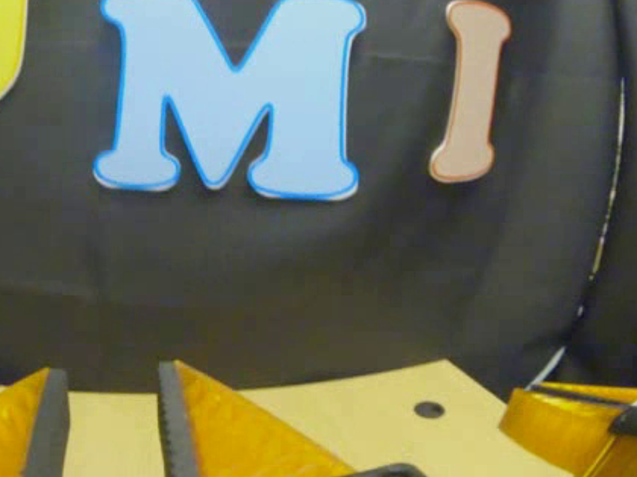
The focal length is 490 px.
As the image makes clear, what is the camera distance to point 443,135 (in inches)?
28.77

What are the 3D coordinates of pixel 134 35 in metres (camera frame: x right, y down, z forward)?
(-0.212, -0.280, 0.501)

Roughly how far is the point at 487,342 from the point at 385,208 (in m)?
0.484

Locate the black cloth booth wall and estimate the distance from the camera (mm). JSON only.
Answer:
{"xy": [111, 244], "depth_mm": 613}

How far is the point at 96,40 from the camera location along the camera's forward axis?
1.652 ft

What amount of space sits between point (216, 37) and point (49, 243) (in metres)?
0.390

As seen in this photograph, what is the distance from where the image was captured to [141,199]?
0.601 metres

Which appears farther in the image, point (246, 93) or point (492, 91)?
point (492, 91)

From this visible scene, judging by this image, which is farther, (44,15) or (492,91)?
(492,91)

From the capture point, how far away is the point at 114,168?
55.5cm

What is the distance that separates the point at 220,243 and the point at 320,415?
1.178 feet

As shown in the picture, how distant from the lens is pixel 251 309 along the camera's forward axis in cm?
72.7

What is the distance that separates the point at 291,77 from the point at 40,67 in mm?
331

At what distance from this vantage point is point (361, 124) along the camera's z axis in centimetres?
67.3

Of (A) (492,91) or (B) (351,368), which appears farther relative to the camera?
(B) (351,368)

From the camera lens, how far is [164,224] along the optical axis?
626mm

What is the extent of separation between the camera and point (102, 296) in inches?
25.08

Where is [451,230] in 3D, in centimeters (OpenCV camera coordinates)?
(23.1, -0.4, 81.2)
